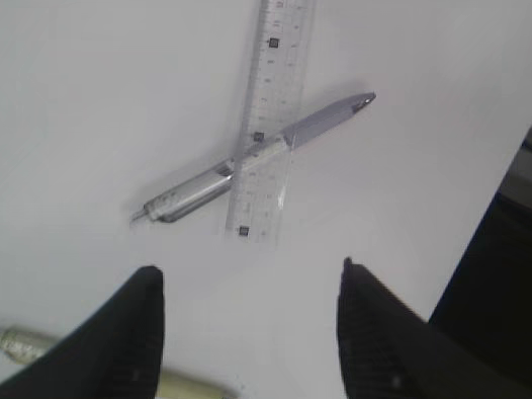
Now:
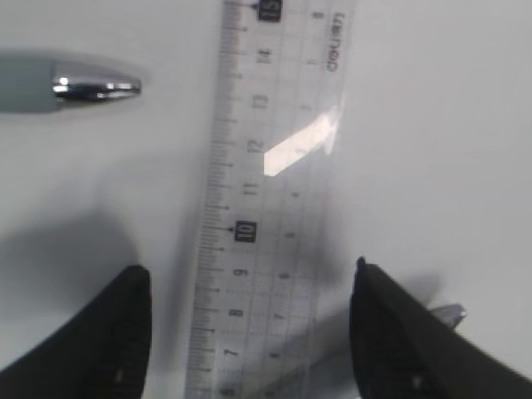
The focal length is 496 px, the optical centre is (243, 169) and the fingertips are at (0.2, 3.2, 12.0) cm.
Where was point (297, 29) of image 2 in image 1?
out of view
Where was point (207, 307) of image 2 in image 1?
[255, 76]
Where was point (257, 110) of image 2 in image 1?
out of view
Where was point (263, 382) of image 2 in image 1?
[278, 114]
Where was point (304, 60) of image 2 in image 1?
out of view
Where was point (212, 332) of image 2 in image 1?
[257, 89]
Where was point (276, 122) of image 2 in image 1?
out of view
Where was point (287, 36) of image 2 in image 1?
out of view
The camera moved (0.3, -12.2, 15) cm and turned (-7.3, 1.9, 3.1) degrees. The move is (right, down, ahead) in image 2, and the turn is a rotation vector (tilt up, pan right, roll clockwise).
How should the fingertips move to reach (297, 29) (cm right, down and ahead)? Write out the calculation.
In image 1: out of view, so can't triangulate
Estimated depth ≈ 11.0 cm
Right of the camera = (x − centre x) × depth / focal length = (297 − 243) × 11.0 / 496 = 1.2 cm
Down from the camera = (y − centre y) × depth / focal length = (29 − 169) × 11.0 / 496 = -3.1 cm
From the fingertips = (right, down, depth) − fingertips = (1.2, -3.1, 11.0) − (0.2, 3.2, 12.0) = (1.0, -6.3, -1.0) cm
Would the fingertips close on that exact spot? no
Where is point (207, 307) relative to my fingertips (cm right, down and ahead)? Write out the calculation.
In image 1: (255, 76)
Lens distortion: small
With the camera's turn undone = (255, 76) rotated by (7.3, -1.9, -3.1) degrees = (232, 9)
Parallax in y = 9 − 307 = -298 px
Pixels from centre = 9 − 169 = -160 px
Depth = (focal length × move down − pixels from centre × move ahead) / parallax = (496 × (-12.2) − (-160) × 15) / (-298) = (-6051.2 − (-2400)) / (-298) = -3651.2 / (-298) = 12.3 cm
Right of the camera = (x − centre x) × depth / focal length = (207 − 243) × 12.3 / 496 = -0.9 cm
Down from the camera = (y − centre y) × depth / focal length = (307 − 169) × 12.3 / 496 = 3.4 cm
From the fingertips = (right, down, depth) − fingertips = (-0.9, 3.4, 12.3) − (0.2, 3.2, 12.0) = (-1.1, 0.2, 0.3) cm
Would the fingertips close on that exact spot? yes
